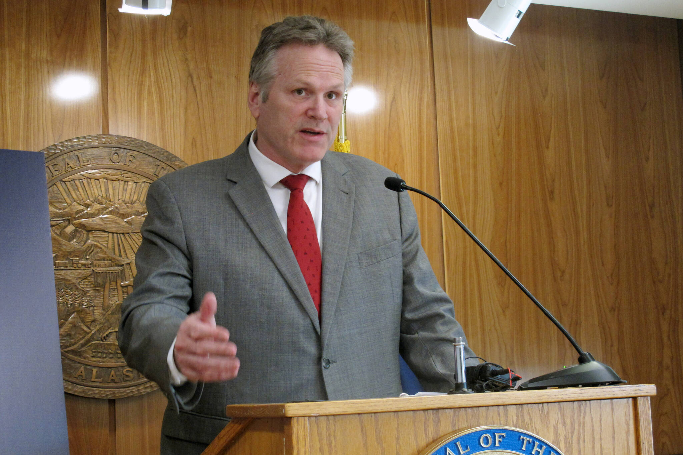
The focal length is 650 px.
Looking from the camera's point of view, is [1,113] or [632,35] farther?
[632,35]

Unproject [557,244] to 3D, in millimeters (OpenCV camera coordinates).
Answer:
(1196, 92, 3596)

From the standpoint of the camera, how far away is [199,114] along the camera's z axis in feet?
10.2

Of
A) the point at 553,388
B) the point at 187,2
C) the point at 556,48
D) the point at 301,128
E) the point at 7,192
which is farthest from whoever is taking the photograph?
the point at 556,48

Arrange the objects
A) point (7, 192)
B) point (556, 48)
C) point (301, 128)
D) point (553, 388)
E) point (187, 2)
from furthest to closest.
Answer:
point (556, 48) > point (187, 2) > point (7, 192) > point (301, 128) > point (553, 388)

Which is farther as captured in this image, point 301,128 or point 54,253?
point 54,253

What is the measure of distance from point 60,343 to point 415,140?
6.42ft

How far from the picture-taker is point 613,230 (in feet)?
12.1

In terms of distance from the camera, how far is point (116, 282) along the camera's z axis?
2.84 m

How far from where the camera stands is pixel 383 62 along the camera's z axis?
3.42 metres

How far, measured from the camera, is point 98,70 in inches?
118

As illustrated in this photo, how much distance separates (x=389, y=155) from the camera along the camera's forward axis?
3.37m

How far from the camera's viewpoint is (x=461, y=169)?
11.4 feet

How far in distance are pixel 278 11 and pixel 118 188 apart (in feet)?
3.96

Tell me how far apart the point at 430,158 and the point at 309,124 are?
5.56 ft

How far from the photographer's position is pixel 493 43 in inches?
142

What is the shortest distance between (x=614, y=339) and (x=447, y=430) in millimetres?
2947

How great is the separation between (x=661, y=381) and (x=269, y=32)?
300cm

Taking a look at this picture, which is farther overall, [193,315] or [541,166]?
[541,166]

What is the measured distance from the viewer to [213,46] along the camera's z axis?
3.16 meters

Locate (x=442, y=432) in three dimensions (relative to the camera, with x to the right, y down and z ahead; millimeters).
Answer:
(157, 319, 1010)

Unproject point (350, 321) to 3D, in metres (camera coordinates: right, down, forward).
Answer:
(0.02, 0.25, 1.72)

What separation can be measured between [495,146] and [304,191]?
6.33 feet
